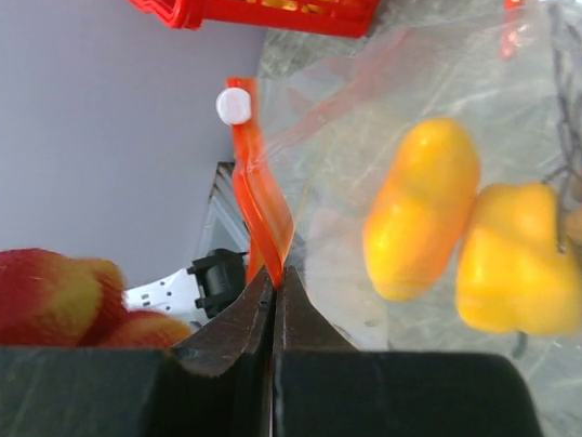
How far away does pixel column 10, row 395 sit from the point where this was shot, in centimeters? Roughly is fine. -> 3 centimeters
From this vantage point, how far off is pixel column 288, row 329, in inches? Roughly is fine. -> 3 inches
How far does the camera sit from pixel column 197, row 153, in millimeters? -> 796 millimeters
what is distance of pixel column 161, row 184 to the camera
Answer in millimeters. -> 797 millimeters
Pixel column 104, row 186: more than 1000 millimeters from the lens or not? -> No
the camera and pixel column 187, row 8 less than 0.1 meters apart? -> No
